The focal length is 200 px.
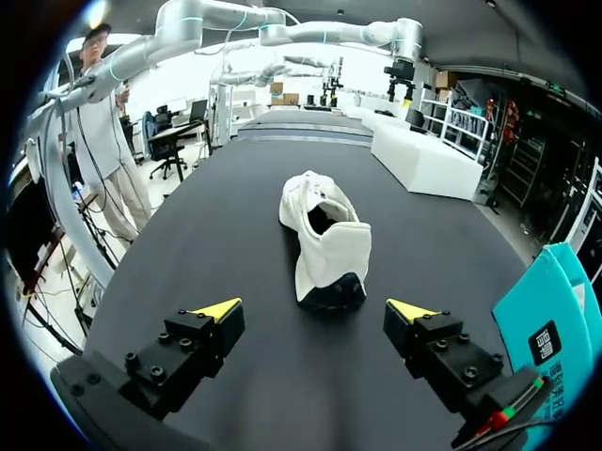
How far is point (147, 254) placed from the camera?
0.863ft

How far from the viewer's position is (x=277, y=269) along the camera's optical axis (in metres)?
0.281

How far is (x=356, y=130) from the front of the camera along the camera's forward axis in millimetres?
1327

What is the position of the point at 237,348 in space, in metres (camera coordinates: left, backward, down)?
(0.088, -0.183, 0.133)

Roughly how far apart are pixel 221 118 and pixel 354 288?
2246 millimetres

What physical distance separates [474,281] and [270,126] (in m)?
1.366

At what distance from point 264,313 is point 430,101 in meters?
5.104

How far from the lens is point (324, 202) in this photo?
24.5cm

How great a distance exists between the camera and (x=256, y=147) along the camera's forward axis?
0.754 metres

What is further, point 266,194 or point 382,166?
point 382,166

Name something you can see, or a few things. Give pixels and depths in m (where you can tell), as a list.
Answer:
- sneaker (324, 239): 0.185 m
- teal box (556, 324)

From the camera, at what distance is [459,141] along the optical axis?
305.3cm

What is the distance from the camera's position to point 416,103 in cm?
361.4

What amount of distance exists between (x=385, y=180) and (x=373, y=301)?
0.431m

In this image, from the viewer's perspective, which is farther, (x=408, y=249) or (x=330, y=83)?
(x=330, y=83)

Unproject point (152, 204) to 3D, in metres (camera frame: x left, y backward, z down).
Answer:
(1.876, -1.698, -0.312)

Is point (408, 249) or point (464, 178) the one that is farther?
point (464, 178)

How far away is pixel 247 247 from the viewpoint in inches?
12.14
